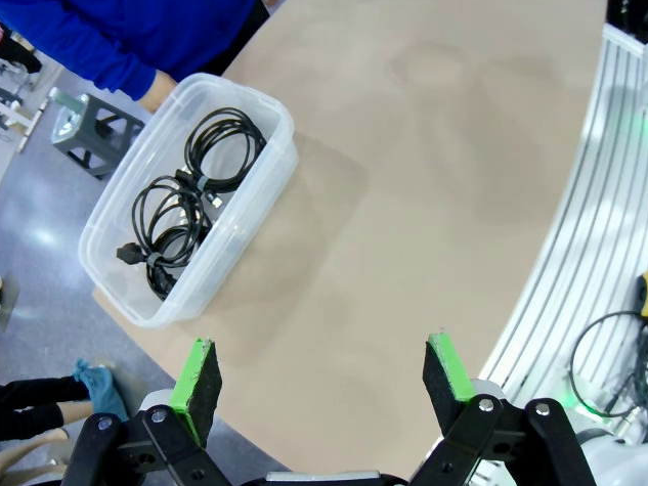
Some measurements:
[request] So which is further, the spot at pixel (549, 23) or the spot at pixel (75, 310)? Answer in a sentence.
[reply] Between the spot at pixel (549, 23) and the spot at pixel (75, 310), the more distant from the lens is the spot at pixel (75, 310).
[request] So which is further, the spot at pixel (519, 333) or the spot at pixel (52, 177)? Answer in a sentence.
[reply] Between the spot at pixel (519, 333) and the spot at pixel (52, 177), the more distant from the lens is the spot at pixel (52, 177).
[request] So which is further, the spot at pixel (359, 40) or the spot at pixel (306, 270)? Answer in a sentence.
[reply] Between the spot at pixel (359, 40) and the spot at pixel (306, 270), the more distant from the lens is the spot at pixel (359, 40).
